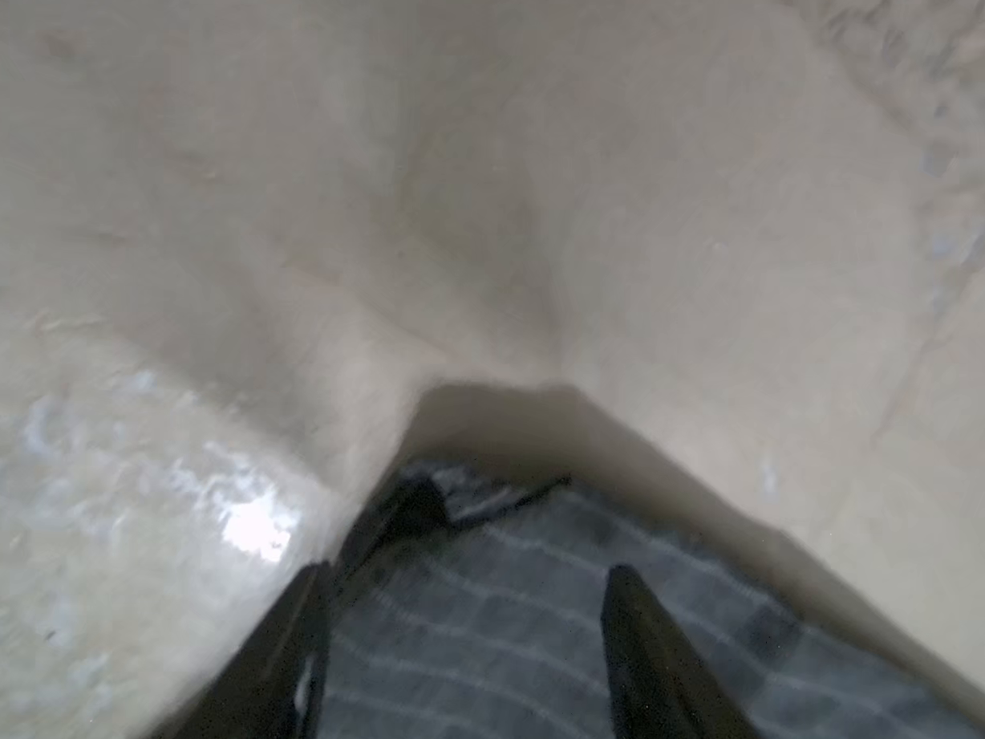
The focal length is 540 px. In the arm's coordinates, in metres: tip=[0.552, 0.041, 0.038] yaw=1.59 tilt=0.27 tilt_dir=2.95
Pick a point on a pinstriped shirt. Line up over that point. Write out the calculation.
Pinstriped shirt: at (479, 656)
Going straight down, the gripper lands at: (458, 533)
Gap right in the image ≈ 0.004 m
Gap up in the image ≈ -0.029 m
Image right, in the arm's axes = (cos(yaw), sin(yaw)) = (cos(1.59), sin(1.59)) = (-0.019, 1.000)
Image up, in the arm's axes = (-sin(yaw), cos(yaw)) = (-1.000, -0.019)
Move = gap right × image right + gap up × image up = 0.004 × (-0.019, 1.000) + (-0.029) × (-1.000, -0.019) = (0.029, 0.005) m
New position = tip + move = (0.552, 0.041) + (0.029, 0.005) = (0.581, 0.046) m
Length of the move = √(0.029² + 0.005²) = 0.029 m
Lined up before the move (within 0.02 m)? 0.029 ≥ 0.02, so no
